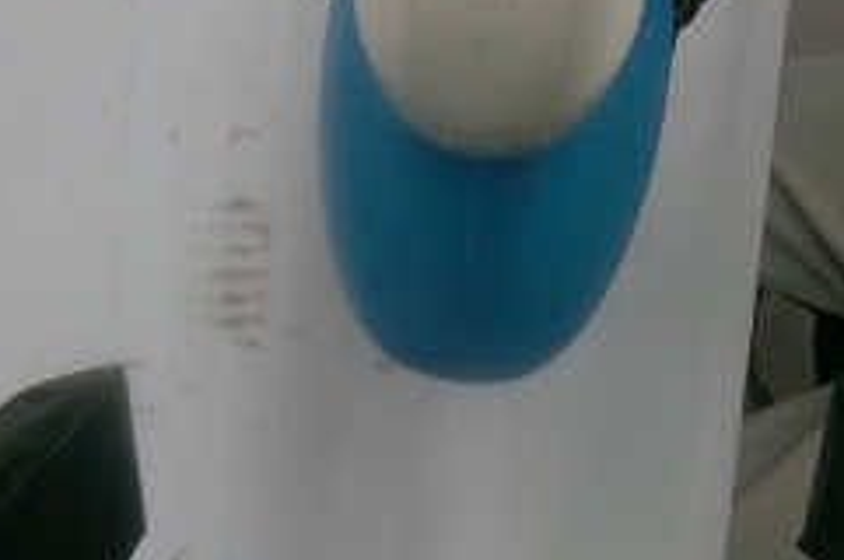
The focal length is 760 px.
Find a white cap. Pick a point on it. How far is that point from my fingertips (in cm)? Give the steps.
Where the fingertips would meet: at (461, 425), depth: about 11.4 cm
White cap: at (495, 33), depth: about 8.3 cm
Ahead = object depth - fingertip depth = 8.3 - 11.4 = -3.1 cm
Right of the fingertips: about 0.1 cm
Down from the fingertips: about -4.5 cm
Straight-line distance = sqrt(ahead^2 + right^2 + down^2) = sqrt((-3.1)^2 + 0.1^2 + (-4.5)^2) = 5.5 cm
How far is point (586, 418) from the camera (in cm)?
34.8
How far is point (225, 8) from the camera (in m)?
0.361
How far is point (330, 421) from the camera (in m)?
0.364
